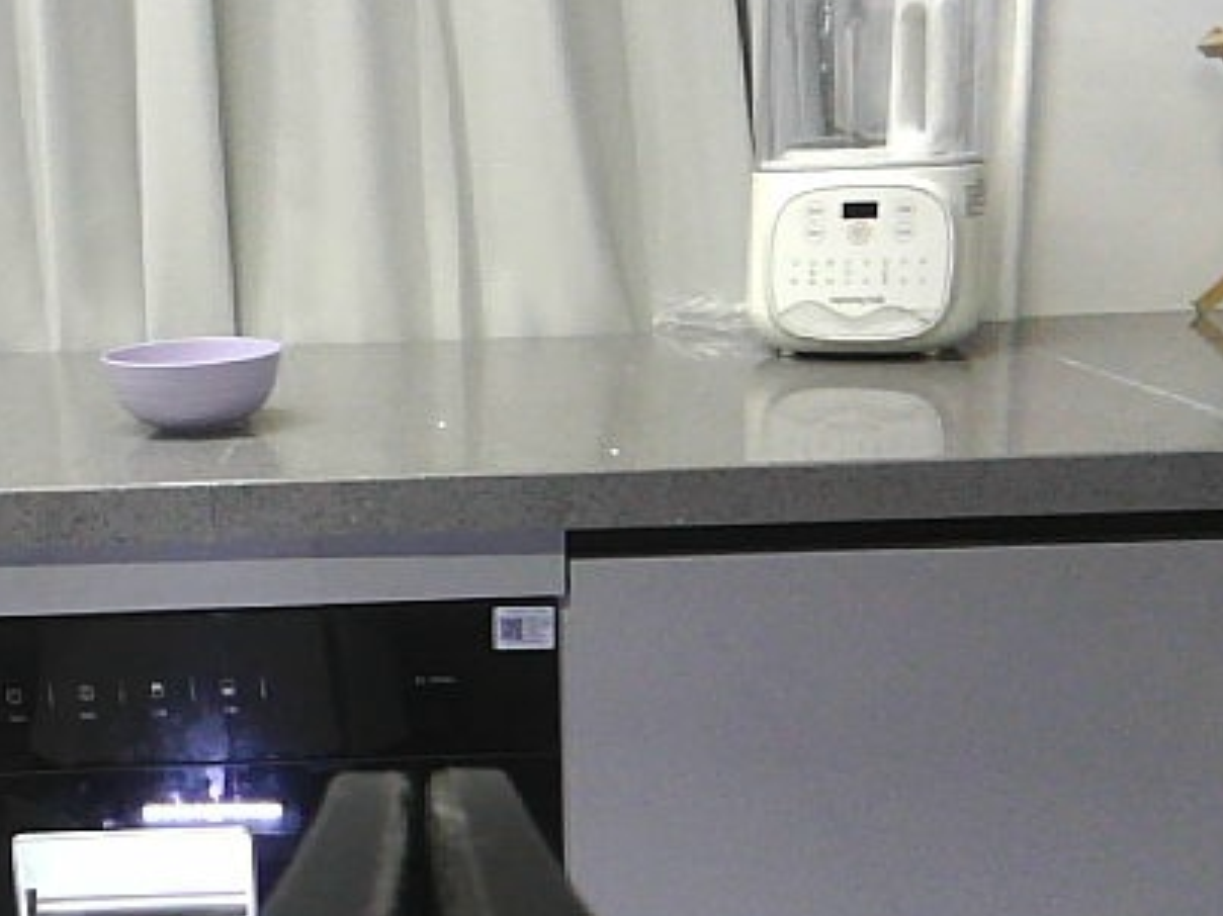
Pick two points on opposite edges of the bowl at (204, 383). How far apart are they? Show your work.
True size ≈ 11.1 cm
Opposite edges: (113, 383), (271, 383)
Size in the image = 271 - 113 = 158 px
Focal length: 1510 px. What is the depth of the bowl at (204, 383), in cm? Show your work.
Depth = focal length * true size / size in the image = 1510 * 11.1 / 158 = 106.1 cm
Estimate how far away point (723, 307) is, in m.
1.564
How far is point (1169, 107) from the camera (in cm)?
151.0
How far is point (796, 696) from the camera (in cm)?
100.2
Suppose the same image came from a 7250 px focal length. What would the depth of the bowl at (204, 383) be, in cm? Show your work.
Depth = focal length * true size / size in the image = 7250 * 11.1 / 158 = 509.3 cm
